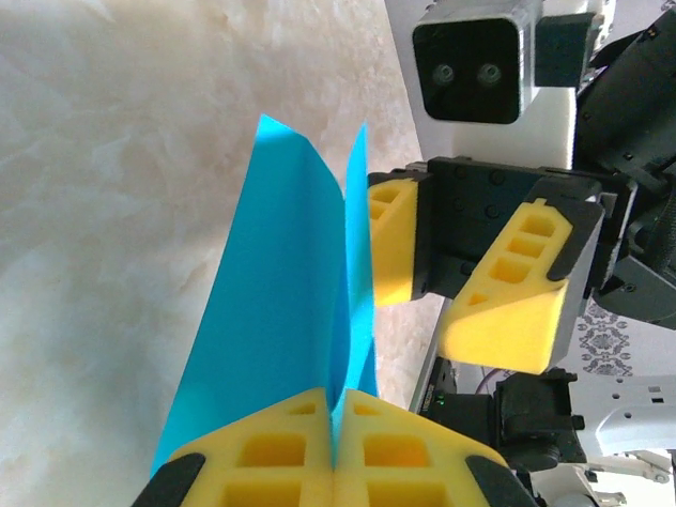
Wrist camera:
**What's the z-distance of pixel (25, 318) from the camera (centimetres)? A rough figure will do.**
~13 centimetres

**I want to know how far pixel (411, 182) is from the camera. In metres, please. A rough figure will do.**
~0.18 metres

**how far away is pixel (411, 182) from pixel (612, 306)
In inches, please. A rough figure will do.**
~6 inches

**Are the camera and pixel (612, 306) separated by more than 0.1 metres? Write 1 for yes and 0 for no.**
1

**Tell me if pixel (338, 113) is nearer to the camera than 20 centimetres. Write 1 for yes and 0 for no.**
0

